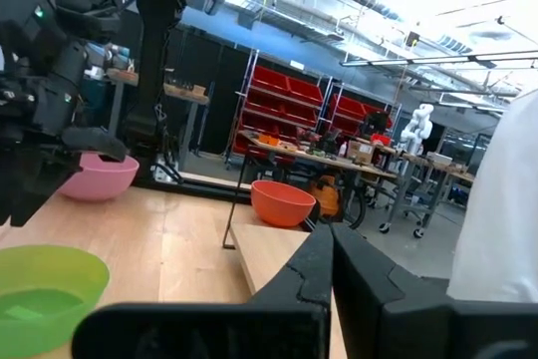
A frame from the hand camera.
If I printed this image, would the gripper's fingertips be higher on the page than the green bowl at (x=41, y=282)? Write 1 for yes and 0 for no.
1
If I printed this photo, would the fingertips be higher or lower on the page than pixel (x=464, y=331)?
higher
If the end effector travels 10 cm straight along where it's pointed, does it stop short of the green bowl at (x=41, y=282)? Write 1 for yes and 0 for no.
1
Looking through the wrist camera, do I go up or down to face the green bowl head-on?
down
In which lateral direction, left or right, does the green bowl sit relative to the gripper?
left
